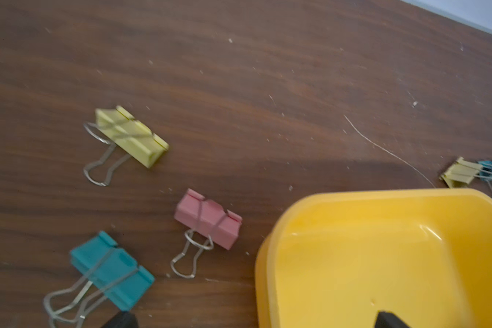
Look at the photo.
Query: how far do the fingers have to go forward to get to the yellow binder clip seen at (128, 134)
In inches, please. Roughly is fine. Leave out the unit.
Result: 5
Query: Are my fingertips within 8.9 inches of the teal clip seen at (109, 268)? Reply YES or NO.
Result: YES
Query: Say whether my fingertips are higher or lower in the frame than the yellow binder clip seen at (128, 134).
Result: lower
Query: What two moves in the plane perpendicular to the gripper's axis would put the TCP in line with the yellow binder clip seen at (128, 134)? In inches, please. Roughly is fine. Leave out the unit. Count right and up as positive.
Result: -4, 1
